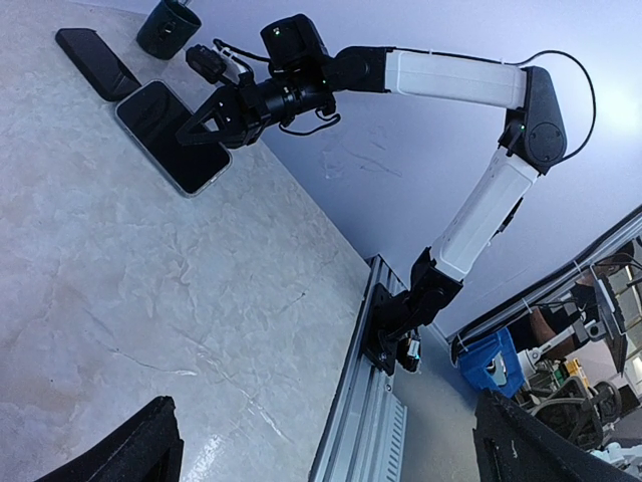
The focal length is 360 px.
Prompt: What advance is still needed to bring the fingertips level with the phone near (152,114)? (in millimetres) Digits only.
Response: 351

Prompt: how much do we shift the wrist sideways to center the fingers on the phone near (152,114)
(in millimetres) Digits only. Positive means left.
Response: 207

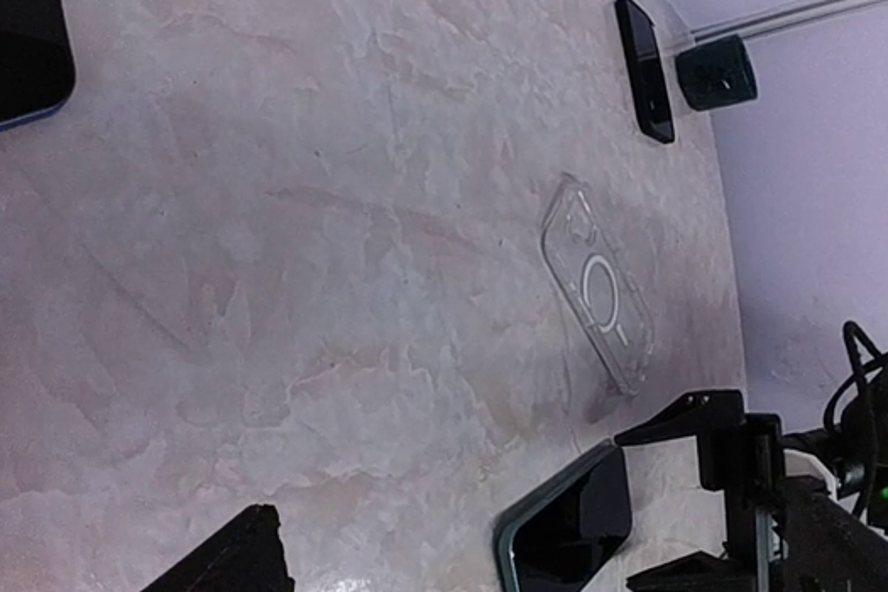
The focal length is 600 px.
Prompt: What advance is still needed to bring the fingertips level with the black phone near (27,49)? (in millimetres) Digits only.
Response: 76

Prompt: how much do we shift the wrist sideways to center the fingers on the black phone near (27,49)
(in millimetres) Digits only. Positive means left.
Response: 147

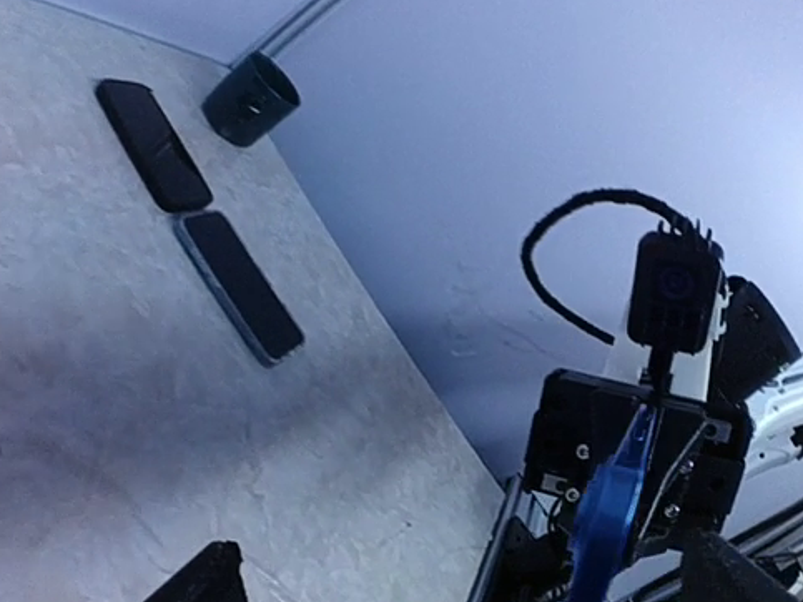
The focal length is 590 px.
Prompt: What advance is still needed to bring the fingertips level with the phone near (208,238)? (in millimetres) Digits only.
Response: 384

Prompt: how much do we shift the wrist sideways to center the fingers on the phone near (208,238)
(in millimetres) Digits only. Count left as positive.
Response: 212

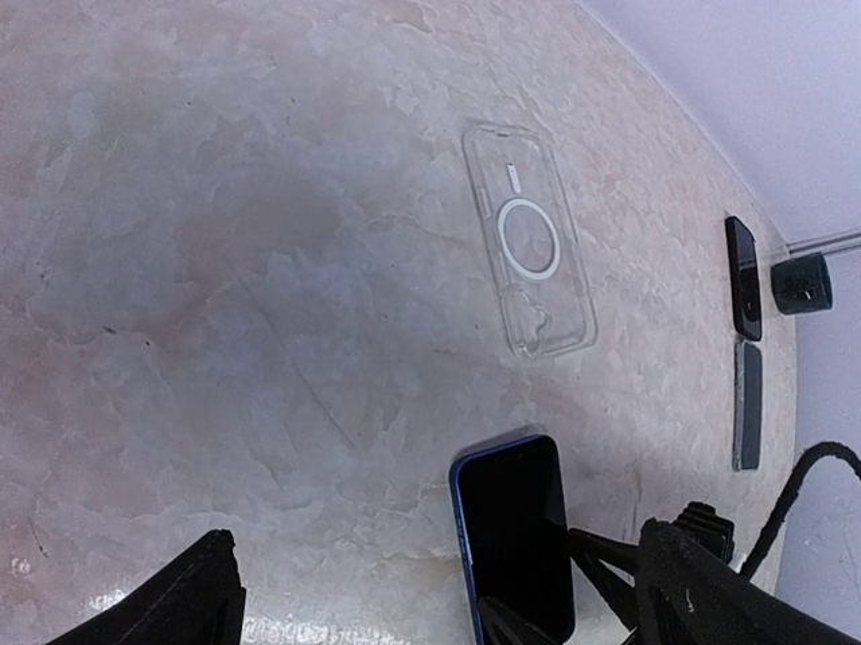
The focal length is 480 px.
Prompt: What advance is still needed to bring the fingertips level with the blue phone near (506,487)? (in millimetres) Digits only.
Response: 125

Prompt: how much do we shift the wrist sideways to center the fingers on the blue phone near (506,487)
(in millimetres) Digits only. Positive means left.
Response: -41

